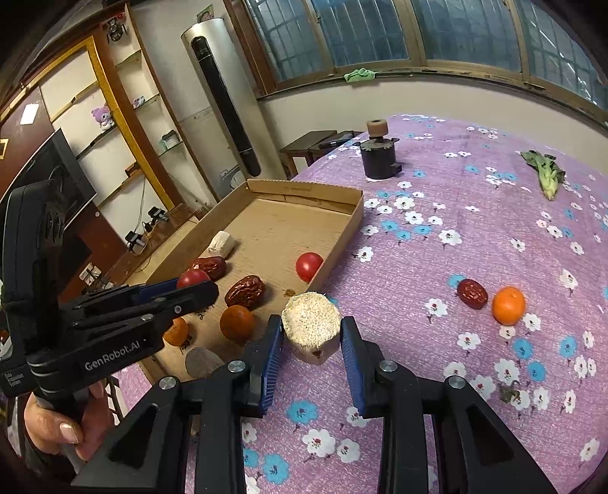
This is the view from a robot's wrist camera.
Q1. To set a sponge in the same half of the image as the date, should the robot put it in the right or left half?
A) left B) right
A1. B)

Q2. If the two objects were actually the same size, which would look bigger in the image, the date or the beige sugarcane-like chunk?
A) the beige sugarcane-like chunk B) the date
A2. A)

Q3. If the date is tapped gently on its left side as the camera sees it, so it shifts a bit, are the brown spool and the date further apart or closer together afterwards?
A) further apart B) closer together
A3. A)

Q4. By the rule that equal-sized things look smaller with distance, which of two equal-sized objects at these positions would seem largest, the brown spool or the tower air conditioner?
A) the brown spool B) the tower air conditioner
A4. A)

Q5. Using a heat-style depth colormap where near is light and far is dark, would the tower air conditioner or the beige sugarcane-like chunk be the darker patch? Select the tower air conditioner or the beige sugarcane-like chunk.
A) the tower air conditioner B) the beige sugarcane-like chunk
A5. A)

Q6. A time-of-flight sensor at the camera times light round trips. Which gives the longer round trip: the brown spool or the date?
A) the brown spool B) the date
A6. A)

